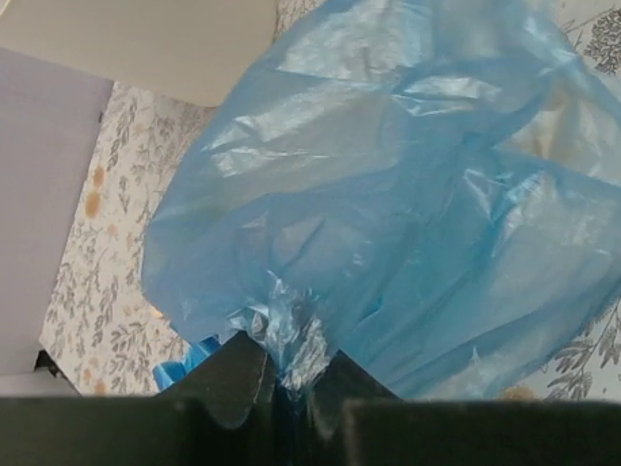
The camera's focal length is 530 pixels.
how much farther the surface at (103, 359) is than the surface at (252, 4) (cm) = 16.1
range the surface at (128, 329) to the surface at (252, 348) (cm) = 60.4
distance from camera to the surface at (128, 329) (cm) = 65.4
the surface at (50, 16) z-depth (cm) = 39.3
